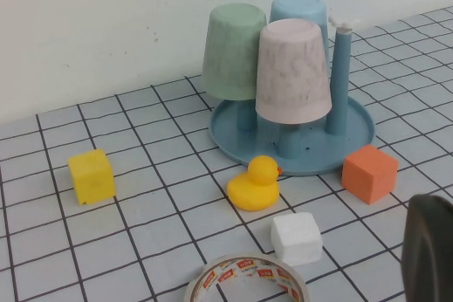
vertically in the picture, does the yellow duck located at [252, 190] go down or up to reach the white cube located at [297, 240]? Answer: down
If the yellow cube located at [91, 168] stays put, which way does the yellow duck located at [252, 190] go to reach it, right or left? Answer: left
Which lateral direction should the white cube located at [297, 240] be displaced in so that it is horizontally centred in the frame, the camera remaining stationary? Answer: left
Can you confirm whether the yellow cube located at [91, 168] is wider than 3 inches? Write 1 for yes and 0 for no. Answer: 0
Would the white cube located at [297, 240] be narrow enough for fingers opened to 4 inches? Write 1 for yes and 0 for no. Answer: 1
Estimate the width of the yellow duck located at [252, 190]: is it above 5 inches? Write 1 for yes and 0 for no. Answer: 0
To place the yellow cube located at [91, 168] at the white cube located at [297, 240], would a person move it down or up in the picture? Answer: down
